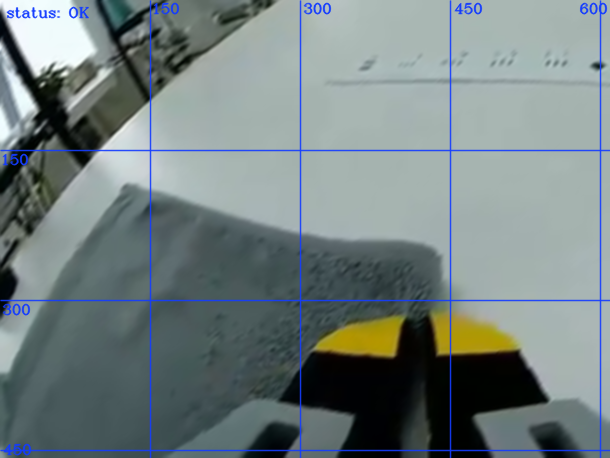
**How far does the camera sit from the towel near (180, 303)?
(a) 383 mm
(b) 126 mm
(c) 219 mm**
c

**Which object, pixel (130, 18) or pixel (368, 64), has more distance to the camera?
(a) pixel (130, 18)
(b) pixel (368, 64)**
a

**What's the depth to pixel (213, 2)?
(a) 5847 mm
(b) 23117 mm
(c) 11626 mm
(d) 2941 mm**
d

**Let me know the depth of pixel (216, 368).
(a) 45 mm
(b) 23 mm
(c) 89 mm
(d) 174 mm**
d

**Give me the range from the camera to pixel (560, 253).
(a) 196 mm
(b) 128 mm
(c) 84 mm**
b

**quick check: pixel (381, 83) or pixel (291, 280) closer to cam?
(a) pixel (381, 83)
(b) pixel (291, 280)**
b

